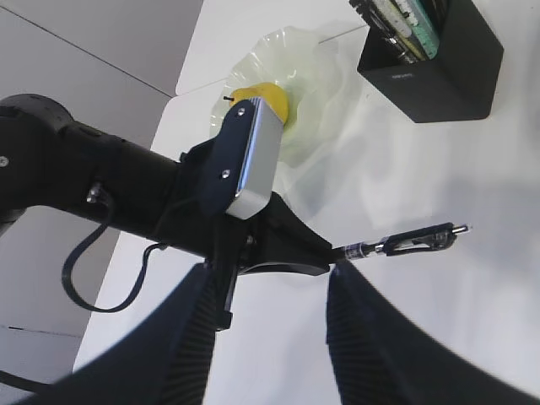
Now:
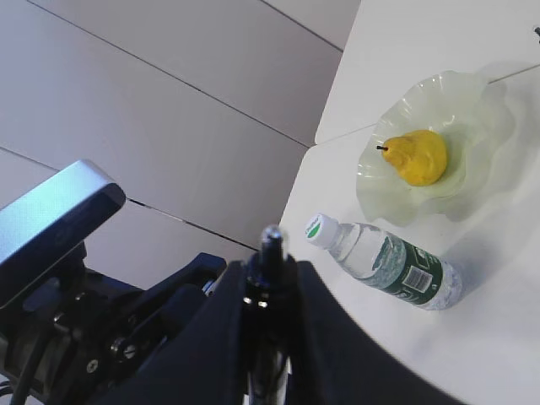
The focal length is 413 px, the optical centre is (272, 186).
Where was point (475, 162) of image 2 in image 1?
[309, 113]
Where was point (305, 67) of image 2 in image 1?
[167, 14]
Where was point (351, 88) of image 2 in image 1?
[209, 38]
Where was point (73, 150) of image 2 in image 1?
out of view
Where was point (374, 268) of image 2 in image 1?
hidden
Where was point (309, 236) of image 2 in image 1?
hidden
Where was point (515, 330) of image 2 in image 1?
hidden
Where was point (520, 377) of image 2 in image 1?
hidden
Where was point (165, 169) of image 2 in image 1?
hidden
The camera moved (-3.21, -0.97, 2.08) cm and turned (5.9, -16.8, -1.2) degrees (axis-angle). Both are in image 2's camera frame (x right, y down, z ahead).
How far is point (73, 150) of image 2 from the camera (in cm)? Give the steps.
Same point in image 1: out of view, so can't triangulate
Depth: about 119.6 cm
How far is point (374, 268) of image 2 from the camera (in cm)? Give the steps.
Same point in image 1: hidden, so can't triangulate
Depth: about 41.3 cm
